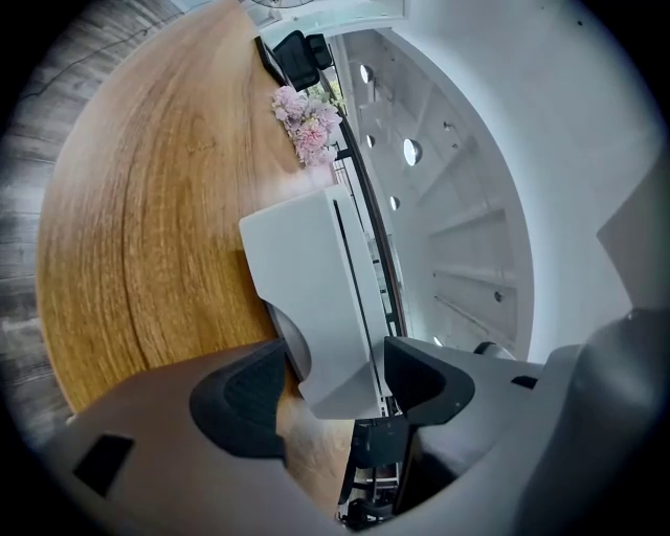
> Check whether the distance from the camera to the point at <254, 337> exceeds 70 mm.
Yes
> How far is the point at <408, 135> to the point at <233, 267>? A rough figure will do.
6165 mm
> Estimate the camera's range to the point at <408, 135>. A rough figure will do.
3957 mm
> How far is the point at <365, 180> from me, looking through this camera? A rough figure will do.
1041 mm
> For this image, determine the depth of the point at <464, 249>. A rough figure will do.
3675 mm
> Looking at this photo, would you say the point at <195, 205> is nearer to the camera than the point at <437, 136>?
Yes
> I'm wondering how far the point at <464, 249> is from the point at <437, 136>. A rough figure will do.
3107 mm
